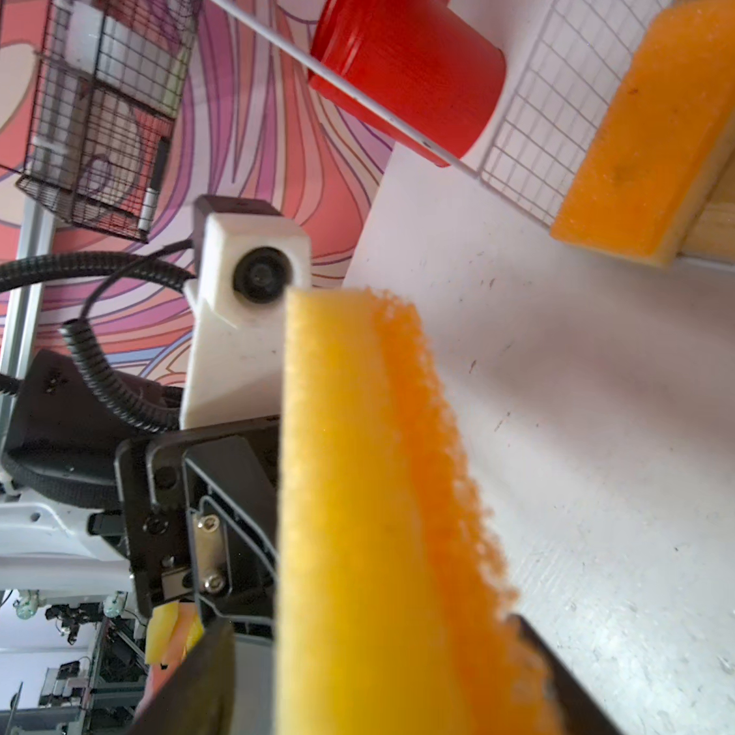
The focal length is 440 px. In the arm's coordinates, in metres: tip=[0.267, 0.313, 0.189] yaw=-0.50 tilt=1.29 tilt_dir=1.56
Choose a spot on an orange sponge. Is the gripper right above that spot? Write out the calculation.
Orange sponge: at (713, 53)
Going straight down, the gripper lands at: (730, 651)
Error right in the picture ≈ 0.097 m (measured in the arm's xy plane; from this camera angle, the point appears left of the landing spot)
Error up in the picture ≈ 0.224 m
Picture right, in the arm's axes = (cos(yaw), sin(yaw)) = (cos(-0.50), sin(-0.50)) = (0.878, -0.479)
Picture up, in the arm's axes = (-sin(yaw), cos(yaw)) = (0.479, 0.878)
Move = error right × picture right + error up × picture up = 0.097 × (0.878, -0.479) + 0.224 × (0.479, 0.878) = (0.192, 0.150) m
Target = tip + move = (0.267, 0.313) + (0.192, 0.150) = (0.459, 0.463) m
Length of the move = √(0.192² + 0.150²) = 0.244 m
Lined up (within 0.02 m)? 0.244 ≥ 0.02, so no
